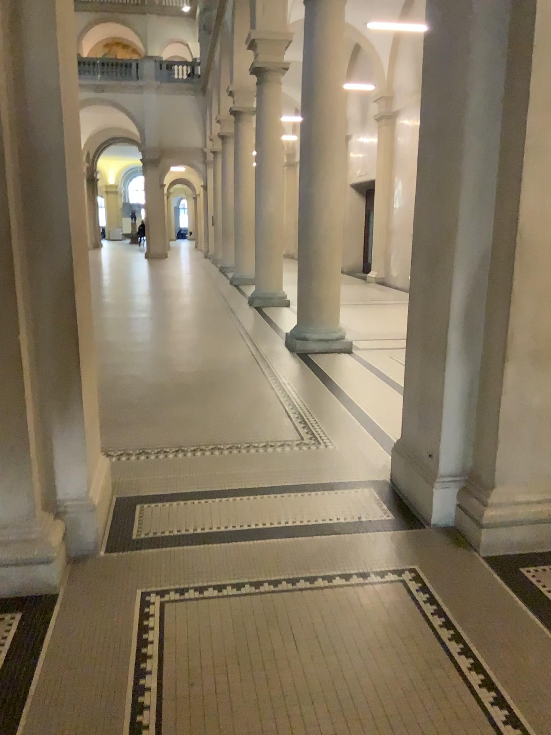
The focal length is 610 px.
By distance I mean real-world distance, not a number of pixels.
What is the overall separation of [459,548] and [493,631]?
0.65 metres

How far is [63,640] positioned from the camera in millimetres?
2262

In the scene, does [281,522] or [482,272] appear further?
[281,522]

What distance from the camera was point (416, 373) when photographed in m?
3.39

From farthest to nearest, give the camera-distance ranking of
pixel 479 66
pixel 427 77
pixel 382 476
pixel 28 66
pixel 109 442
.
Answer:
1. pixel 109 442
2. pixel 382 476
3. pixel 427 77
4. pixel 479 66
5. pixel 28 66

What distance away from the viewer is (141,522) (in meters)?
3.18

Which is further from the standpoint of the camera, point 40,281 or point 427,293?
point 427,293

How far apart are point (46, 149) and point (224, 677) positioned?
6.94 feet

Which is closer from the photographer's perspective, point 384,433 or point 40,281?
point 40,281

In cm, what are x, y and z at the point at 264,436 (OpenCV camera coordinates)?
(-7, 55, 438)

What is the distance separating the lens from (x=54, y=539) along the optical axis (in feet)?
8.65

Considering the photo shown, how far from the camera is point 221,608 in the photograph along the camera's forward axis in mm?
2463

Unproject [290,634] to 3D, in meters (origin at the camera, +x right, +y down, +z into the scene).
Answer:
(0.06, 1.04, 2.31)

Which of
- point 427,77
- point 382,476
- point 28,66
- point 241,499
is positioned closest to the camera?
point 28,66

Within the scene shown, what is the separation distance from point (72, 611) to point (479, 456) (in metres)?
1.97

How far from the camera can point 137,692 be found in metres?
2.03

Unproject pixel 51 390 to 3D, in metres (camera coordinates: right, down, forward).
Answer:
(-0.97, 0.13, 2.65)

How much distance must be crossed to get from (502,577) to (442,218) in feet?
5.56

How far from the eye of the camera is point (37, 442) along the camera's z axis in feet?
8.57

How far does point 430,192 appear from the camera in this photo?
311 centimetres

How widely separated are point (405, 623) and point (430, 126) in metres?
2.34

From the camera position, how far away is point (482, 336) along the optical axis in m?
2.90

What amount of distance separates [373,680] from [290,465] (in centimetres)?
192
